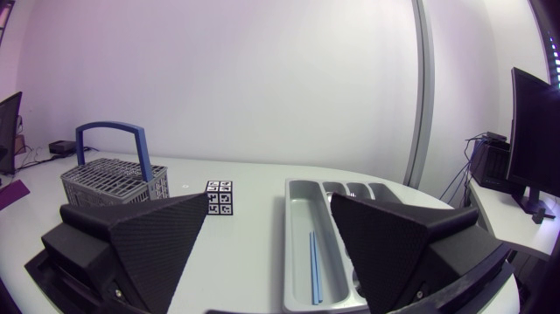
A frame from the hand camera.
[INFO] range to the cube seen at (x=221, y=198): 408 mm.
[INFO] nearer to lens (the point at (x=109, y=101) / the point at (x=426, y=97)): The point at (x=426, y=97).
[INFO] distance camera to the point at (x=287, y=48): 715 mm.
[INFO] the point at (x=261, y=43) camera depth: 708 mm.
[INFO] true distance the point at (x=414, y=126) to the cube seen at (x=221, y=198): 683 mm.
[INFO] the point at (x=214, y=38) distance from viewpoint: 696 mm.
